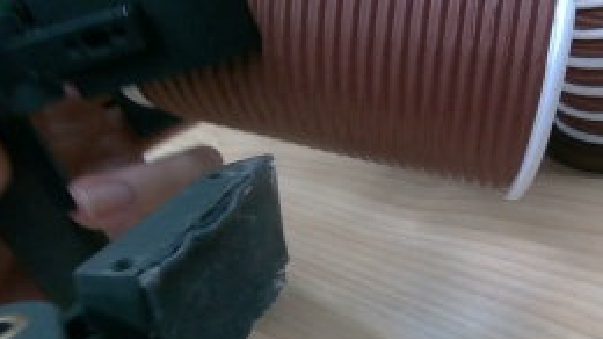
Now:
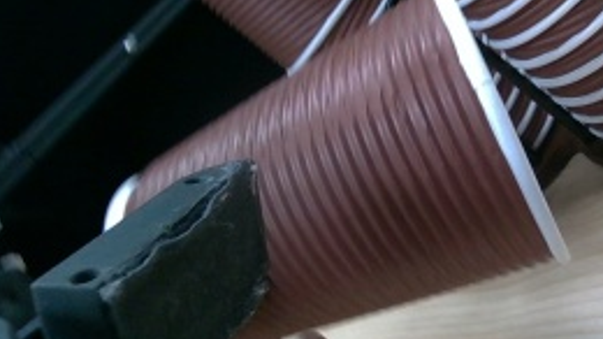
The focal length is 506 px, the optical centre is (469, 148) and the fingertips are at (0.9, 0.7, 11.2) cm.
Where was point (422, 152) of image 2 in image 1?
[479, 23]
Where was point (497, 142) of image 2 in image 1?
[546, 56]
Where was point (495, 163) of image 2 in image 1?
[533, 73]
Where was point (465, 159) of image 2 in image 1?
[511, 52]
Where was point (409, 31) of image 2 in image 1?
out of view
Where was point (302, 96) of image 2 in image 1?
out of view
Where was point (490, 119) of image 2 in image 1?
[554, 33]
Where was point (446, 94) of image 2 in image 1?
out of view
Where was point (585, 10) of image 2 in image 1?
out of view
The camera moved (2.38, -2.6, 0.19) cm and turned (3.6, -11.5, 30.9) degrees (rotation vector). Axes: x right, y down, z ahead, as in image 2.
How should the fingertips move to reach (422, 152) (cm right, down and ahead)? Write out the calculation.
Same point in image 1: (479, 23)
Lens distortion: small
Without the rotation = (479, 23) rotated by (-3.6, 11.5, -30.9) degrees = (519, 39)
Shift in y = 39 − 152 = -113 px
Pixels from centre = 39 − 148 = -109 px
Depth = (focal length × move down − pixels from centre × move ahead) ÷ shift = (506 × (-2.6) − (-109) × 0.19) ÷ (-113) = (-1315.6 − (-20.71)) ÷ (-113) = -1294.89 ÷ (-113) = 11.5 cm
Right of the camera = (x − centre x) × depth ÷ focal length = (422 − 469) × 11.5 ÷ 506 = -1.1 cm
Down from the camera = (y − centre y) × depth ÷ focal length = (152 − 148) × 11.5 ÷ 506 = 0.1 cm
From the fingertips = (right, down, depth) − fingertips = (-1.1, 0.1, 11.5) − (0.9, 0.7, 11.2) = (-2.0, -0.6, 0.3) cm
Would closing now pinch that exact spot? yes
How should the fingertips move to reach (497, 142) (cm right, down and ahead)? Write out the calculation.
Same point in image 1: (546, 56)
Lens distortion: small
Without the rotation = (546, 56) rotated by (-3.6, 11.5, -30.9) degrees = (595, 30)
Shift in y = 30 − 142 = -112 px
Pixels from centre = 30 − 148 = -118 px
Depth = (focal length × move down − pixels from centre × move ahead) ÷ shift = (506 × (-2.6) − (-118) × 0.19) ÷ (-112) = (-1315.6 − (-22.42)) ÷ (-112) = -1293.18 ÷ (-112) = 11.5 cm
Right of the camera = (x − centre x) × depth ÷ focal length = (497 − 469) × 11.5 ÷ 506 = 0.6 cm
Down from the camera = (y − centre y) × depth ÷ focal length = (142 − 148) × 11.5 ÷ 506 = -0.1 cm
From the fingertips = (right, down, depth) − fingertips = (0.6, -0.1, 11.5) − (0.9, 0.7, 11.2) = (-0.3, -0.8, 0.3) cm
Would closing now pinch that exact spot? maybe
